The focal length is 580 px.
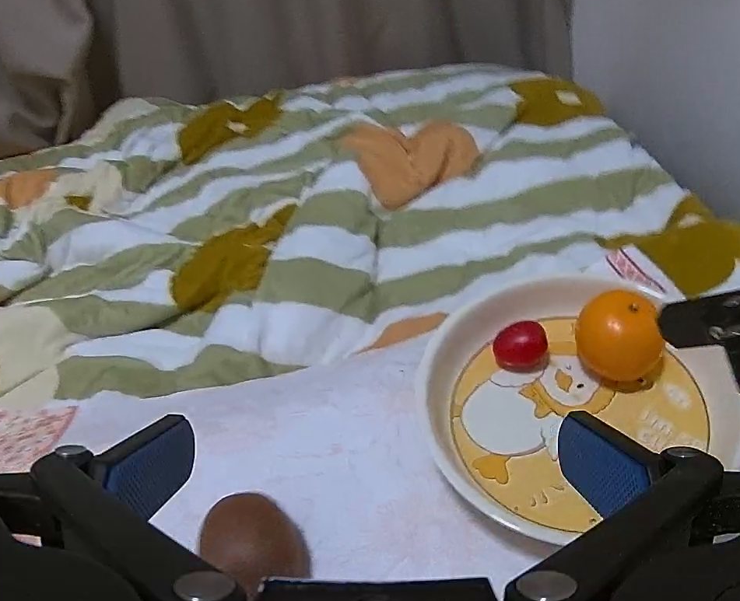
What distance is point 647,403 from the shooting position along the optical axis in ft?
1.078

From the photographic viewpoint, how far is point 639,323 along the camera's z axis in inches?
12.66

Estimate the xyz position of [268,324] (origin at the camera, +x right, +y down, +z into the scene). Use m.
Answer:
(-0.112, 0.027, 0.633)

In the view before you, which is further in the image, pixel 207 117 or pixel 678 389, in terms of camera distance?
pixel 207 117

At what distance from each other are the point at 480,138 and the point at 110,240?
0.620 m

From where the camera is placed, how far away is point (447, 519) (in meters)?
0.299

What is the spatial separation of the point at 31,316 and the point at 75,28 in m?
0.684

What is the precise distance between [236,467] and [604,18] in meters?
1.183

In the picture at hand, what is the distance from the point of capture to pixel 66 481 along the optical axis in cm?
8.6

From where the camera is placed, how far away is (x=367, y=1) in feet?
4.087

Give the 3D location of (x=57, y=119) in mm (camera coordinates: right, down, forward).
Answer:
(-739, -423, 1183)

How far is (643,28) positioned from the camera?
0.966 m

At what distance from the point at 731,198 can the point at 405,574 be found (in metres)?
0.925

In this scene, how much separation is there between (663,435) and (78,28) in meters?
1.232

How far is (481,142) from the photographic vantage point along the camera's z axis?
93.2cm

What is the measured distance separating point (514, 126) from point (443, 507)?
32.96 inches

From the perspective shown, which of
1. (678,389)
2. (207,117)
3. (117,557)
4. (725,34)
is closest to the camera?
(117,557)

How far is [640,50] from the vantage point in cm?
100.6

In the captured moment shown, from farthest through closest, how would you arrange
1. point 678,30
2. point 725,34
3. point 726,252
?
point 678,30 → point 725,34 → point 726,252

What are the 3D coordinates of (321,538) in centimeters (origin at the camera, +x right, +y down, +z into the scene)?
(-2.6, 13.0, 29.9)

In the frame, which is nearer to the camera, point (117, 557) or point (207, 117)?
point (117, 557)

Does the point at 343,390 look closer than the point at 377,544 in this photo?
No

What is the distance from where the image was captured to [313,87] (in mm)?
1227
